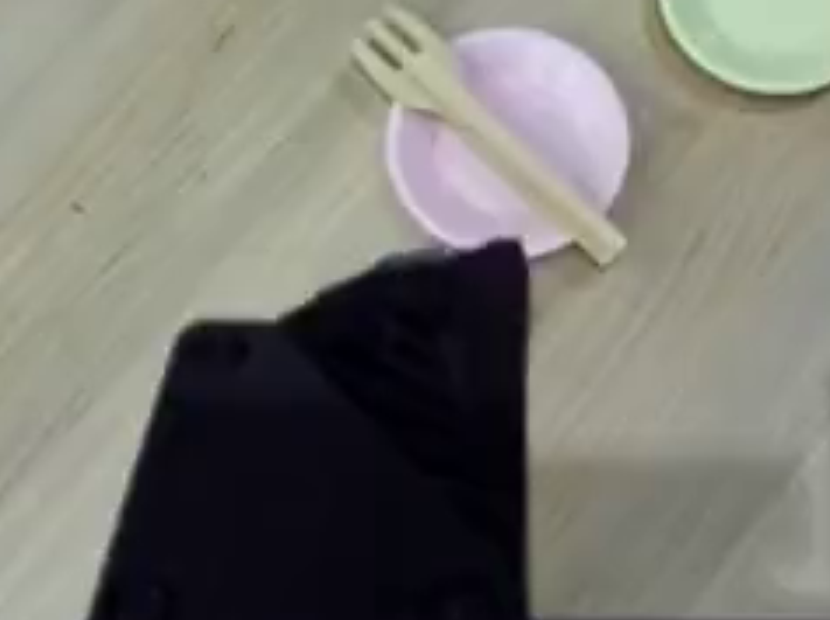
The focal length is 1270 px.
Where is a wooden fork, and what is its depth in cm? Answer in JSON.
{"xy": [407, 57], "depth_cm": 41.7}
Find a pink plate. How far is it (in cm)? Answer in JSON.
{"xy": [537, 78], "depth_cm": 42.5}
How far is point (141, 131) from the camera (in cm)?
42.5
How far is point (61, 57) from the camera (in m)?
0.432
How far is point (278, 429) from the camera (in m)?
0.123
